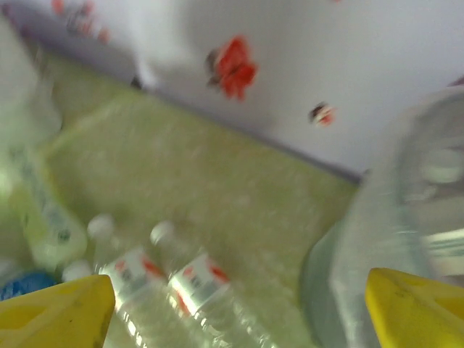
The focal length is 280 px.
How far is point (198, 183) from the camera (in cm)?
46.8
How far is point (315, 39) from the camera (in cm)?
35.2
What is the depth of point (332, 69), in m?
0.373
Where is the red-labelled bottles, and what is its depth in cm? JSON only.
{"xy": [196, 283], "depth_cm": 33.4}
